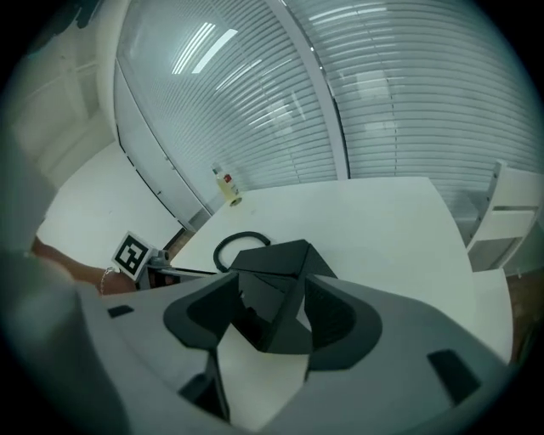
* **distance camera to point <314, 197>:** 0.381 m
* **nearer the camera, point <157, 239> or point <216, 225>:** Point <216, 225>
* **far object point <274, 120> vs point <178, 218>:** Point <178, 218>
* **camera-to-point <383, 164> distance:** 0.310 m
